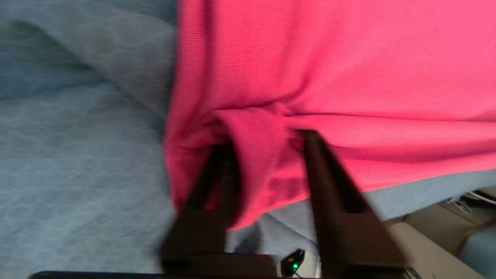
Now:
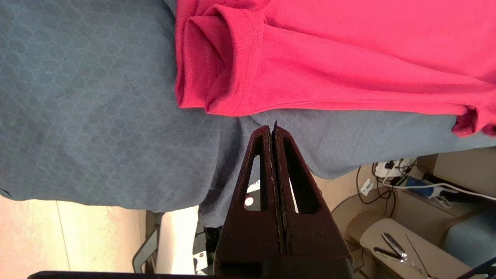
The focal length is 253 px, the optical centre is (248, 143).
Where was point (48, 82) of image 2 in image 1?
[0, 215]
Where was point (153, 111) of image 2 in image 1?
[149, 227]
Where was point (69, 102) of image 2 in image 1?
[34, 231]
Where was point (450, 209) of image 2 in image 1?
[470, 216]
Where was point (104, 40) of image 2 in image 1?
[76, 158]
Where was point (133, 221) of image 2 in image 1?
hidden
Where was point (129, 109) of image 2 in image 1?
[117, 228]
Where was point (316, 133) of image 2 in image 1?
hidden
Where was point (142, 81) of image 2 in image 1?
[132, 197]
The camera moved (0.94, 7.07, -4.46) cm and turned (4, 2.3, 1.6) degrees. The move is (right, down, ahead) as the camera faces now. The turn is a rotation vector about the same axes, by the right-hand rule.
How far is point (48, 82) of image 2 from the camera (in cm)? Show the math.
In image 1: (0, 215)
Lens distortion: small
With the camera's turn undone = (0, 215) rotated by (-4, -2.3, -1.6) degrees = (-25, 246)
Shift in y = 246 - 82 = 164 px
Pixels from centre = 246 - 143 = 103 px
Depth = (focal length * move down - pixels from centre * move ahead) / shift = (253 * 7.07 - 103 * (-4.46)) / 164 = (1788.71 - (-459.38)) / 164 = 2248.09 / 164 = 13.7 cm
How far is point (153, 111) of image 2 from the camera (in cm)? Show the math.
In image 1: (149, 227)
Lens distortion: small
With the camera's turn undone = (149, 227) rotated by (-4, -2.3, -1.6) degrees = (137, 252)
Shift in y = 252 - 111 = 141 px
Pixels from centre = 252 - 143 = 109 px
Depth = (focal length * move down - pixels from centre * move ahead) / shift = (253 * 7.07 - 109 * (-4.46)) / 141 = (1788.71 - (-486.14)) / 141 = 2274.85 / 141 = 16.1 cm
